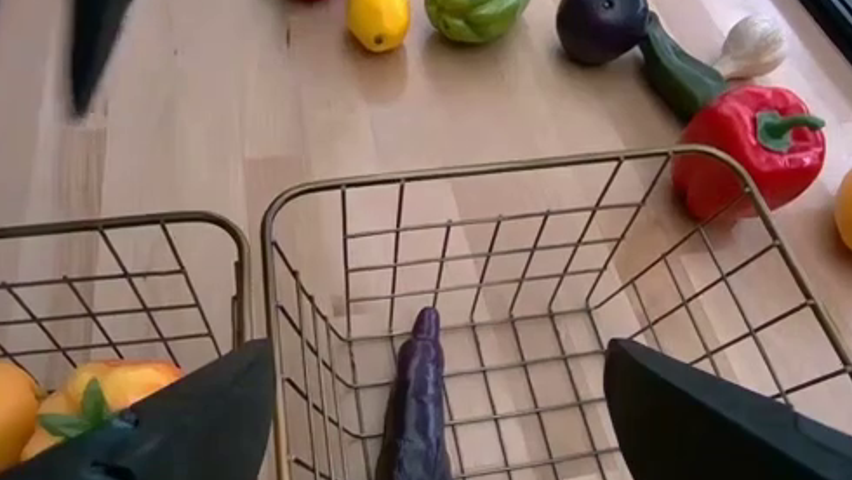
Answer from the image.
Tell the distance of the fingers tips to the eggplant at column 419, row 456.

approx. 176 mm

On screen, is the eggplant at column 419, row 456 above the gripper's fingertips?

no

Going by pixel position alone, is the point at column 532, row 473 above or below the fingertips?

below

